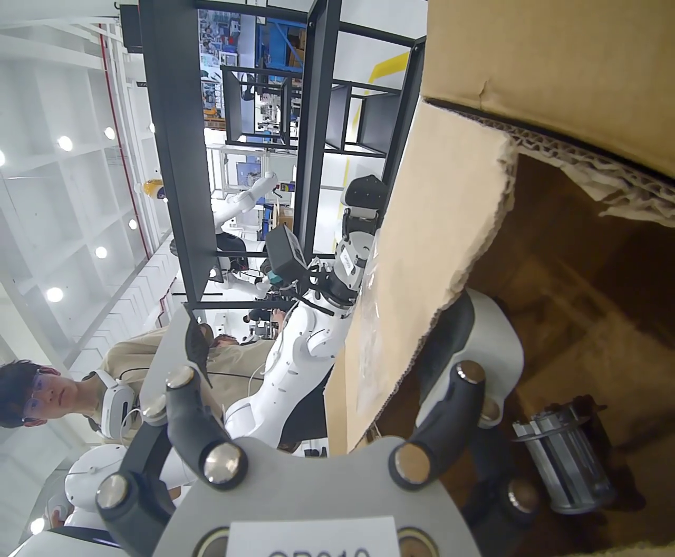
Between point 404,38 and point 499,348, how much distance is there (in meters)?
1.05

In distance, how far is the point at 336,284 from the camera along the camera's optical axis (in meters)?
0.35

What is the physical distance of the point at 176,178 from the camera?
0.57 m

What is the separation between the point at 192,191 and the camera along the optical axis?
678 mm

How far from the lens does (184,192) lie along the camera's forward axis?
62.5 centimetres

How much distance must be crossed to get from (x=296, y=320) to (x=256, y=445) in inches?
14.18

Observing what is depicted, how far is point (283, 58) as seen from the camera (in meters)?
2.82

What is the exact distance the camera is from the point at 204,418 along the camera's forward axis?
0.235 feet

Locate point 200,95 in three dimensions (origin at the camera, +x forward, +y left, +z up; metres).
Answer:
(0.719, 0.364, 0.534)

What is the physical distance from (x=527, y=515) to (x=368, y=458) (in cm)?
4.5

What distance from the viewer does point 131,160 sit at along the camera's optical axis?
14.715ft

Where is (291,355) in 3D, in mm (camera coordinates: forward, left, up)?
(433, 59, -129)

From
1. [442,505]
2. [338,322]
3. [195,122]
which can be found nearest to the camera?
[442,505]

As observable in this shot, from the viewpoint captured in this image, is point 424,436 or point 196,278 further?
point 196,278

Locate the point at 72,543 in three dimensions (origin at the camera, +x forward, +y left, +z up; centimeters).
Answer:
(32.9, 37.0, -38.6)

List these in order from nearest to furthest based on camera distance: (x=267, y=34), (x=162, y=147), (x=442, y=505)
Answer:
(x=442, y=505), (x=162, y=147), (x=267, y=34)

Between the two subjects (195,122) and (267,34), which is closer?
(195,122)

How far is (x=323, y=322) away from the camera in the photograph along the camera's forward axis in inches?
15.49

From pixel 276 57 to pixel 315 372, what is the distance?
11.905ft

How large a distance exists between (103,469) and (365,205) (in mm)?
618

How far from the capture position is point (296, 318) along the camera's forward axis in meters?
0.42

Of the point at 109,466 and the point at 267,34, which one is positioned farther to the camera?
the point at 267,34

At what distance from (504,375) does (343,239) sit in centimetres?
27.5
